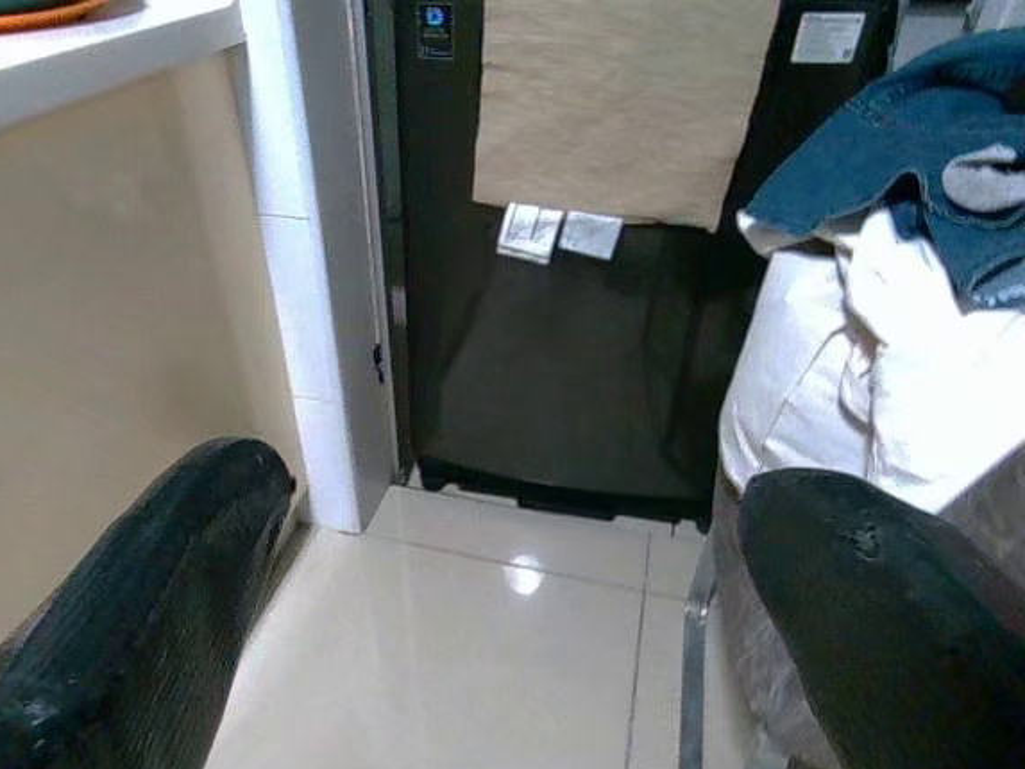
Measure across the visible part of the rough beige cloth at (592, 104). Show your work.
Actual size ≈ 29.3 cm
Edge pixels: (481, 98), (747, 114)
Size in pixels = sqrt((747 - 481)^2 + (114 - 98)^2) = 266 px
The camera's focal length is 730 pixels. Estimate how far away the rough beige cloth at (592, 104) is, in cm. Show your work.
Distance = focal length * actual size / size in pixels = 730 * 29.3 / 266 = 80.4 cm
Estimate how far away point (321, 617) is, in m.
1.051
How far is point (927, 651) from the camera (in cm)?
6.7
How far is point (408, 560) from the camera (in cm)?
112.6
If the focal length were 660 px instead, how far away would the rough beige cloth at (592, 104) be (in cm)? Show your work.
Distance = focal length * actual size / size in pixels = 660 * 29.3 / 266 = 72.7 cm
